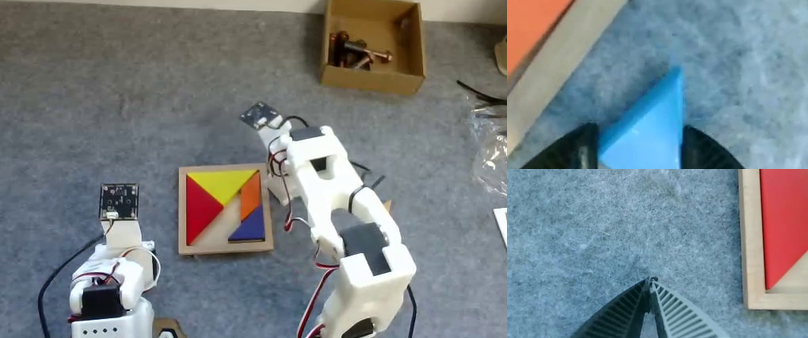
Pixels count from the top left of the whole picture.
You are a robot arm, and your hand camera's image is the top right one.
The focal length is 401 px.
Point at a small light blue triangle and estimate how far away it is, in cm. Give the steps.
Pixel: (648, 140)
Edge pixels: (599, 142), (681, 142)
Size in pixels = 681 − 599 = 82 px
Physical size ≈ 2.3 cm
Depth = focal length × physical size / size in pixels = 401 × 2.3 / 82 = 11.2 cm
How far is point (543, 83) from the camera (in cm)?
10.3
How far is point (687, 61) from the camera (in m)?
0.109
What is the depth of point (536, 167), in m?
0.100
